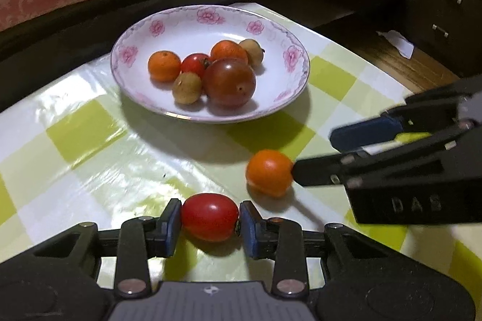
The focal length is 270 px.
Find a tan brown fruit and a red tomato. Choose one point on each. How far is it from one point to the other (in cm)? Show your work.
Tan brown fruit: at (187, 88), depth ≈ 20.8 cm
Red tomato: at (209, 216), depth ≈ 13.7 cm
Difference across the image ≈ 8.3 cm
Depth difference = 20.8 − 13.7 = 7.1 cm
Total distance = √(difference across the image² + depth difference²) = √(8.3² + 7.1²) = 10.9 cm
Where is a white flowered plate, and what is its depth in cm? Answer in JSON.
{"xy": [183, 30], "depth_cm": 28.4}
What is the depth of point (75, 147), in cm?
19.8
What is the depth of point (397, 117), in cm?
14.4
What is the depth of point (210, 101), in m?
0.223
